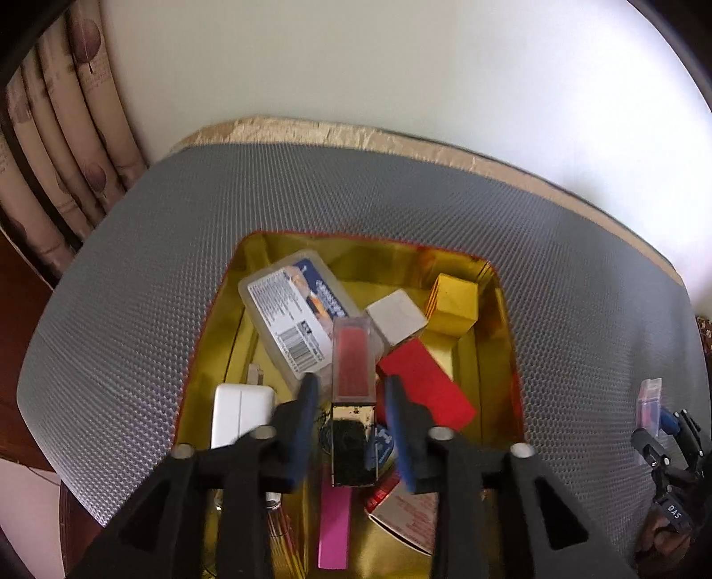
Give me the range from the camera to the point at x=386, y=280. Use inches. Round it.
It's about 8 in away.

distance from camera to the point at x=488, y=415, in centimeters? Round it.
Its depth is about 16 cm.

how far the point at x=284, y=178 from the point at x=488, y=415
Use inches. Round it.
Estimated: 13 in.

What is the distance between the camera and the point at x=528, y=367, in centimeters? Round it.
Depth: 21 cm.

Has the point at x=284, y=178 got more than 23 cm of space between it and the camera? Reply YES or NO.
YES.

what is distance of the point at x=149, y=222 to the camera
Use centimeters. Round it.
I'd say 27 cm.

